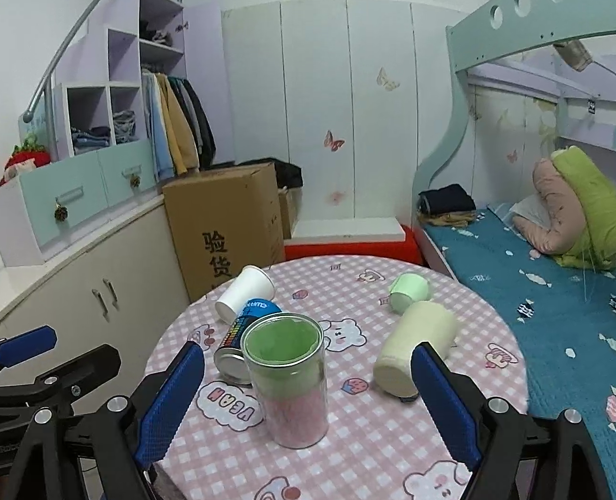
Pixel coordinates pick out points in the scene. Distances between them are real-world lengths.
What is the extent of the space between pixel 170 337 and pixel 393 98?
1.708m

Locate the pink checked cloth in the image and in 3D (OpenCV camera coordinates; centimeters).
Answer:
(377, 457), at (7.1, 20.6, 23.4)

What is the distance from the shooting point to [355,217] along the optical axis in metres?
1.884

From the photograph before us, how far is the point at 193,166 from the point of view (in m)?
1.379

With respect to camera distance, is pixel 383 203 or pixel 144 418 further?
pixel 383 203

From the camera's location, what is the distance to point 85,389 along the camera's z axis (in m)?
0.094

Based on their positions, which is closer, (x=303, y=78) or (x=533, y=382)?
(x=533, y=382)

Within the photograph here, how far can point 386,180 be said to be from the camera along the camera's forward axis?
5.801ft

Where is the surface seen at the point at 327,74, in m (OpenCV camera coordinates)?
(0.121, -1.054, 1.531)

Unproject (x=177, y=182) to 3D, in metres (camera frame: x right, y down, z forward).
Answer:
(-0.582, -0.309, 1.200)

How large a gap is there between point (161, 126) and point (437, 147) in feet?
5.099

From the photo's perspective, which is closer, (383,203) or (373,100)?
(373,100)

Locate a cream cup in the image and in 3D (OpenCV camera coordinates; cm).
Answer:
[423,325], at (13.3, 8.6, 31.2)

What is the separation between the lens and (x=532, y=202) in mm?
1284

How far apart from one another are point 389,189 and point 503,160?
2.806ft

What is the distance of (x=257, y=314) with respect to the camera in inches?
14.91

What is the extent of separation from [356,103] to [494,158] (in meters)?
0.974

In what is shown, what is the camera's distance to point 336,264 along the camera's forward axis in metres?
0.625

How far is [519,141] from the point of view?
1513 mm
